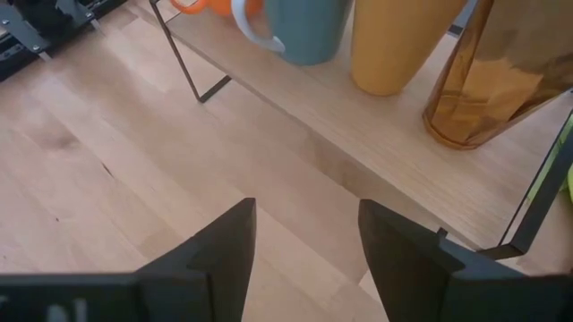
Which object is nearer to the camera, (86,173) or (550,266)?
(550,266)

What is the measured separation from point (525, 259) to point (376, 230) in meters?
0.385

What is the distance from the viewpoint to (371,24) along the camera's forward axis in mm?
214

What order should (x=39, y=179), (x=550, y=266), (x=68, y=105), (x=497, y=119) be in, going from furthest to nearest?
(x=68, y=105), (x=39, y=179), (x=550, y=266), (x=497, y=119)

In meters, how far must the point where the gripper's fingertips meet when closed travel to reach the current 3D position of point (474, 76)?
0.165

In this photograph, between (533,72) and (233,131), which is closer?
(533,72)

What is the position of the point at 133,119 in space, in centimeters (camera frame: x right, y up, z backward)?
(-24.1, 6.3, -45.9)

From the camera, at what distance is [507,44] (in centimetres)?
16.7

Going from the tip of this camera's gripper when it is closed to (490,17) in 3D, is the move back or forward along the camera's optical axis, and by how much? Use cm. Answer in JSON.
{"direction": "forward", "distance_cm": 5.3}

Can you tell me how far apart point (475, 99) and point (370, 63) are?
0.283 feet

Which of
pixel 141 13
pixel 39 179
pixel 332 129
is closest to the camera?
pixel 332 129

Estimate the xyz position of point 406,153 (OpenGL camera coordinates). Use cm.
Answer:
(10.9, 0.5, -26.1)

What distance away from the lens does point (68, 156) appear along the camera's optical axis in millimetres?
433

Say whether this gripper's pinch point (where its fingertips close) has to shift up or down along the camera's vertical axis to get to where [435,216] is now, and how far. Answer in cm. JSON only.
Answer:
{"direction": "down", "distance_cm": 2.9}

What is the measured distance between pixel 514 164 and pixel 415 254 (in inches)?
9.86

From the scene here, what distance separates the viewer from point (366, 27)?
8.68 inches

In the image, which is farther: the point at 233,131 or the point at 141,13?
the point at 141,13

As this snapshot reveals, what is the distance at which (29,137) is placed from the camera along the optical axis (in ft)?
1.475

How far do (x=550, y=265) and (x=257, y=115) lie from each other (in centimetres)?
42.7

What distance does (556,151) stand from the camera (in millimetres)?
249

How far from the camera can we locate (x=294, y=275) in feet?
1.156

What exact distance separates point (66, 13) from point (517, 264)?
813mm

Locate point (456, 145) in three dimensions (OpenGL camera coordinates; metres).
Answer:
(0.151, 0.012, -0.255)

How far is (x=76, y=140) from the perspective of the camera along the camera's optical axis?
0.444 meters

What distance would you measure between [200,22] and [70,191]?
29.9 centimetres

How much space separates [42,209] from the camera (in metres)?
0.397

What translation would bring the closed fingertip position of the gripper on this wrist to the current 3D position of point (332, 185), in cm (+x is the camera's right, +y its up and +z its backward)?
(5.4, -1.8, -29.2)
